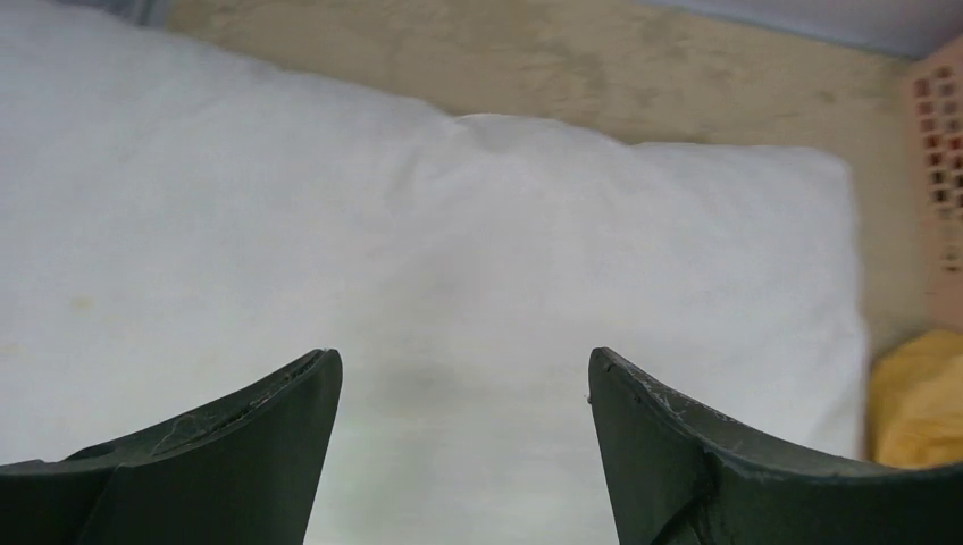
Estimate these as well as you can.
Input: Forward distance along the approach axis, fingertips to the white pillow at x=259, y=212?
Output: 0.093m.
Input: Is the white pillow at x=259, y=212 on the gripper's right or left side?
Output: Left.
